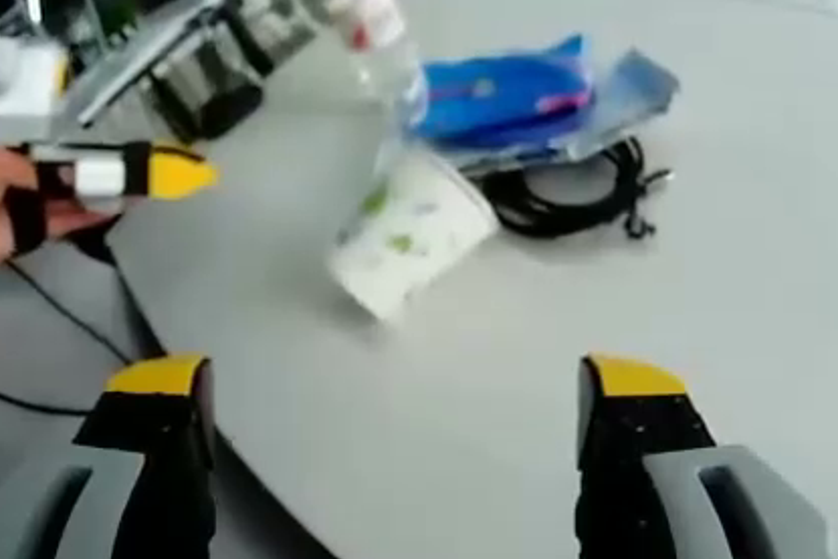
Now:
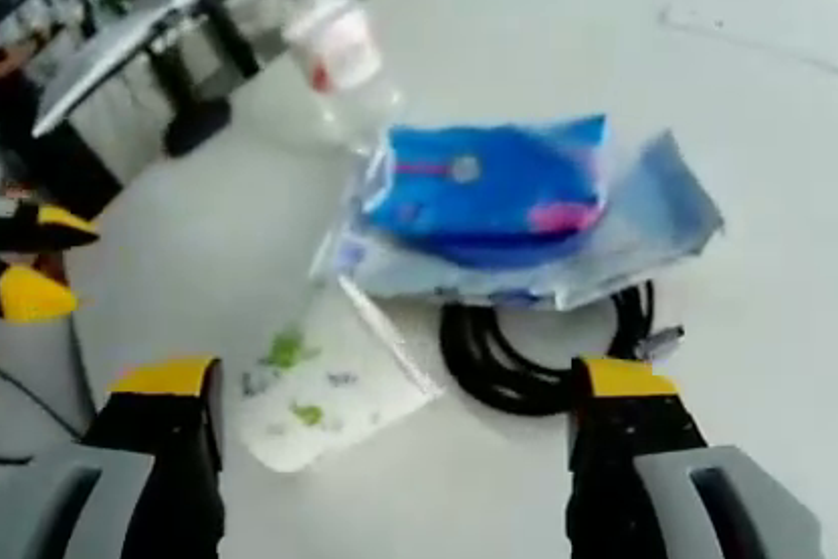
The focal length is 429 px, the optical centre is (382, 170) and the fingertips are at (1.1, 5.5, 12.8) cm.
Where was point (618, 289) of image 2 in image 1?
[613, 143]
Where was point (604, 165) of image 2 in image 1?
[587, 67]
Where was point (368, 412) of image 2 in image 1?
[447, 238]
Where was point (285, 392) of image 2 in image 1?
[380, 229]
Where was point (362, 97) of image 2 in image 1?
[393, 55]
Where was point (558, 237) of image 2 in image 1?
[562, 114]
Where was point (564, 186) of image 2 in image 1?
[559, 85]
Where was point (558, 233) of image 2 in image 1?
[562, 110]
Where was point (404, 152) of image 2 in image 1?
[435, 82]
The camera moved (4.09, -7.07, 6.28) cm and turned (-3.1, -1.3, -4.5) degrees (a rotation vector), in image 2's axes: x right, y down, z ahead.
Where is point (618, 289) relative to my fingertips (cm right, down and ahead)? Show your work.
In image 1: (613, 143)
Lens distortion: too large to triangulate
Depth by eye ≈ 16.4 cm
Right of the camera ≈ 10.5 cm
Down from the camera ≈ 5.3 cm
Offset = (right, down, depth) - fingertips = (10.5, 5.3, 16.4) - (1.1, 5.5, 12.8) = (9.4, -0.2, 3.6) cm
Between the fingers? no
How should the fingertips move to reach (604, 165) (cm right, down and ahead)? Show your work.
In image 1: (587, 67)
Lens distortion: too large to triangulate
Depth by eye ≈ 18.9 cm
Right of the camera ≈ 10.8 cm
Down from the camera ≈ -0.2 cm
Offset = (right, down, depth) - fingertips = (10.8, -0.2, 18.9) - (1.1, 5.5, 12.8) = (9.7, -5.7, 6.1) cm
Between the fingers? no
